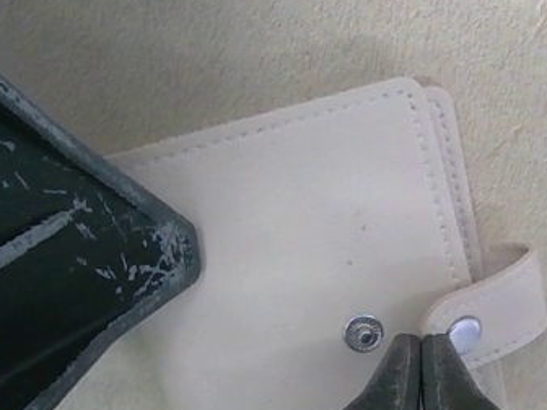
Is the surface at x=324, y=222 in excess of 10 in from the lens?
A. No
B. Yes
A
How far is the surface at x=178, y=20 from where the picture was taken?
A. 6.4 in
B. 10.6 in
A
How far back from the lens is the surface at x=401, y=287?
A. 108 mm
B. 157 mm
B
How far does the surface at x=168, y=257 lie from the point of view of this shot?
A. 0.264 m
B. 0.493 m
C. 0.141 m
C
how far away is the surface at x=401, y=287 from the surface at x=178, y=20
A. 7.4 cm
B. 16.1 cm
A
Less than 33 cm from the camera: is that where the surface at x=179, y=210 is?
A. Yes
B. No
A
